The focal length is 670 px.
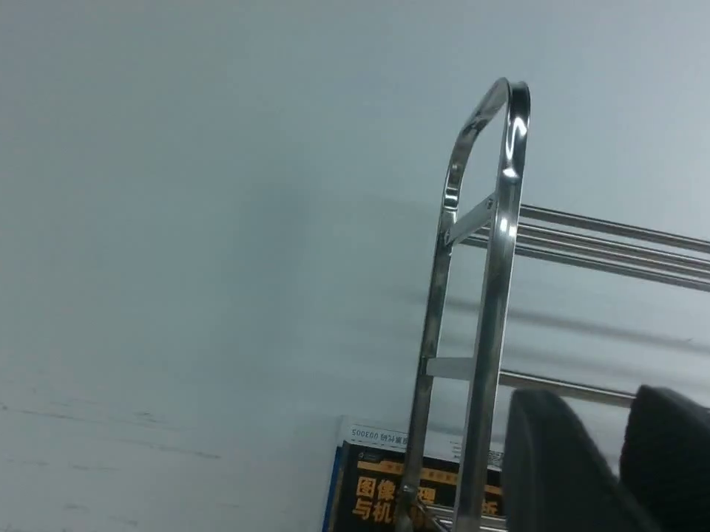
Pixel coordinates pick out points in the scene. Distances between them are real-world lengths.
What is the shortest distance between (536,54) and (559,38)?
0.135 ft

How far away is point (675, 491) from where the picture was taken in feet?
0.325

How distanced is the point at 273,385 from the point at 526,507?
0.776 meters

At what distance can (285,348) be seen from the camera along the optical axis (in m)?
0.868

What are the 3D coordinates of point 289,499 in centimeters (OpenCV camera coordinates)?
(-8.1, 29.0, 82.2)

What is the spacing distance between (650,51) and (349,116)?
0.441m

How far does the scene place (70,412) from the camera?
0.828m

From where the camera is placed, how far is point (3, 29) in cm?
88.9

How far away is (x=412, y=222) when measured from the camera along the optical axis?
912mm

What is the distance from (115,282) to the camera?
864mm

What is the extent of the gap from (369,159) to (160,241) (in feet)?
0.996

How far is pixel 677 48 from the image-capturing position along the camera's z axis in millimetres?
975

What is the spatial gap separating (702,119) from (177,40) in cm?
74.2

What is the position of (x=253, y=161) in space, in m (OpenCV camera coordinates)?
(-0.138, -0.142, 0.905)

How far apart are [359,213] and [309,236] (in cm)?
7.5

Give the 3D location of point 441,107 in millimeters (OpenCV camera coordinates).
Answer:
(120, -221, 939)

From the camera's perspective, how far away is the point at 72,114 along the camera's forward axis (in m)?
0.889

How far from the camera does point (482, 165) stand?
3.010 ft
